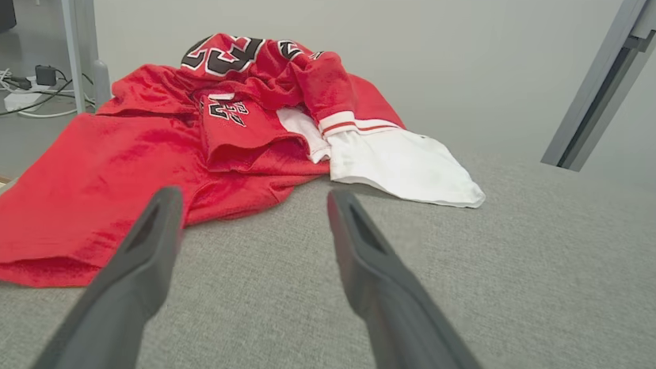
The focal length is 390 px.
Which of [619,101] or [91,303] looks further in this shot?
[619,101]

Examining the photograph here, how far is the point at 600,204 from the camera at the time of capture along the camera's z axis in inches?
15.32

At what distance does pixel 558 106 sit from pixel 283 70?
57.3 cm

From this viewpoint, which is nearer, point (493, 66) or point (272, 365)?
point (272, 365)

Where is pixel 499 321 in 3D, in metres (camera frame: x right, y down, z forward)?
(0.100, 0.080, 0.245)

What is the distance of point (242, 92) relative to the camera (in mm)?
360

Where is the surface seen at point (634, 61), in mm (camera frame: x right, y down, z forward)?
(494, -201, 681)

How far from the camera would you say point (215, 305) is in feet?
0.71

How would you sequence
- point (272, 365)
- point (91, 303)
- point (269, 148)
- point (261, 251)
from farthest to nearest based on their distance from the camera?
point (269, 148), point (261, 251), point (272, 365), point (91, 303)

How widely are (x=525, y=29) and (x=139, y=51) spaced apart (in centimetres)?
79.9

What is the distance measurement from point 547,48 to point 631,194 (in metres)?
0.36

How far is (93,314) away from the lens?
0.06 meters

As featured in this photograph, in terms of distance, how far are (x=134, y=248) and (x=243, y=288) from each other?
0.525 ft

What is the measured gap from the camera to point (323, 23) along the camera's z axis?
2.444ft

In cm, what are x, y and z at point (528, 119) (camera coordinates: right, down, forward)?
(36.0, -12.0, 75.4)

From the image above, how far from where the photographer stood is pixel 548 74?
2.331 feet

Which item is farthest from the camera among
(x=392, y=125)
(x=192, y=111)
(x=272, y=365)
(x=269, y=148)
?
(x=392, y=125)

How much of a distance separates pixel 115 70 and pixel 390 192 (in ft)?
2.87

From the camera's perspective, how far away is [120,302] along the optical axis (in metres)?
0.07

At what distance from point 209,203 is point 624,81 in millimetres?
740

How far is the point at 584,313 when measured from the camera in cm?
26.3

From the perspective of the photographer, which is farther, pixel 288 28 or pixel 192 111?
pixel 288 28

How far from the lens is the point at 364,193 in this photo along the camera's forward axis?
333 millimetres
